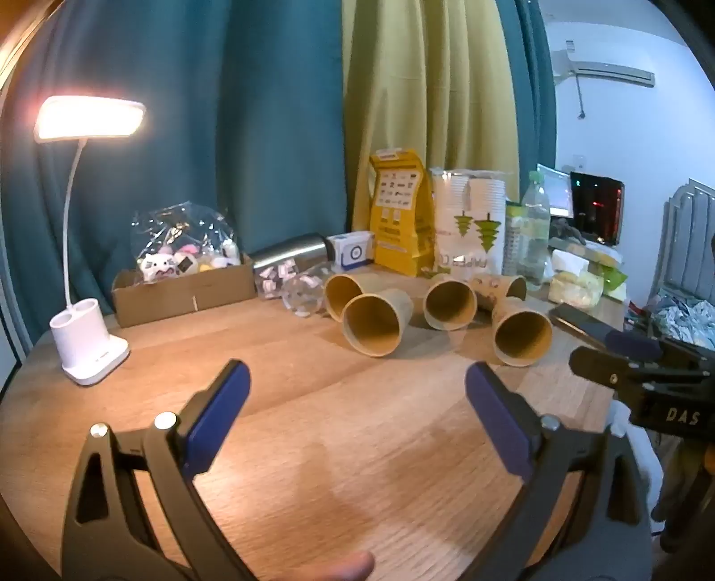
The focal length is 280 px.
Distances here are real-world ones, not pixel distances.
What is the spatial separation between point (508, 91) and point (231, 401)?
1.190 meters

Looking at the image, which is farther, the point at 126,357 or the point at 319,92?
the point at 319,92

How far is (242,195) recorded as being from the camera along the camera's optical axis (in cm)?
47.3

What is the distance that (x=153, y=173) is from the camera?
362 millimetres

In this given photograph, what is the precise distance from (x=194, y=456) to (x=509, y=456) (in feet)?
0.316

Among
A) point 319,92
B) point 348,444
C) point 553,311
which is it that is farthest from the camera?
point 319,92

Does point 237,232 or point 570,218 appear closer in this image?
point 237,232

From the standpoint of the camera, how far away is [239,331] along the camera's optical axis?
0.358 meters

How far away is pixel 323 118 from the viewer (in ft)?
1.623

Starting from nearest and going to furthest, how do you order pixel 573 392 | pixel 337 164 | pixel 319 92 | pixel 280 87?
pixel 573 392
pixel 280 87
pixel 319 92
pixel 337 164

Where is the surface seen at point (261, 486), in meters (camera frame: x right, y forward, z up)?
(-0.067, 0.150, -0.139)

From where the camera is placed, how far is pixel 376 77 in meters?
0.465

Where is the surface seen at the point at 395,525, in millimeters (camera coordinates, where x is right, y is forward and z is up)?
(26, 126, -149)

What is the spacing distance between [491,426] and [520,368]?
24.3 cm

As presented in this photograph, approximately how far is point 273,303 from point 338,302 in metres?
0.127

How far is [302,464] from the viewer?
0.173m

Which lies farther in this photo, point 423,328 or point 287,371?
point 423,328

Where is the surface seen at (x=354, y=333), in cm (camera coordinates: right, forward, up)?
(-0.1, 33.4, -5.2)

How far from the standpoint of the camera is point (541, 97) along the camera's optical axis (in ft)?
3.248

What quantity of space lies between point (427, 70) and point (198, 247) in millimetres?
753

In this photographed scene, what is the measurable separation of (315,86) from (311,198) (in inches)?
10.03

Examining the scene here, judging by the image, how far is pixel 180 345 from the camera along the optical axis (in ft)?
1.025

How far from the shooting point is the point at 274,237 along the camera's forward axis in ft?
1.756
